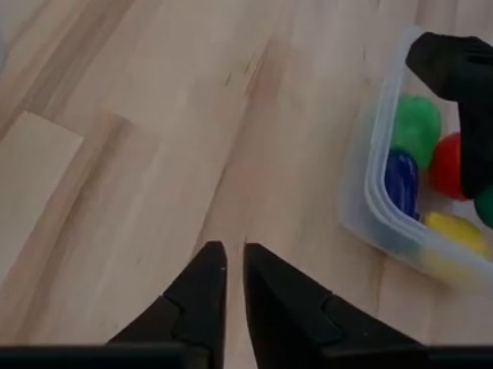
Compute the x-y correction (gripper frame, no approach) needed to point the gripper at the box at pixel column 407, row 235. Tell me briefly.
Move 11.4 cm to the right and 5.1 cm down.
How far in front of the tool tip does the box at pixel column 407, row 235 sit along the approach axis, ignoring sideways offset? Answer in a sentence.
The along-axis distance from the fingertips to the box at pixel column 407, row 235 works out to 12.6 cm.
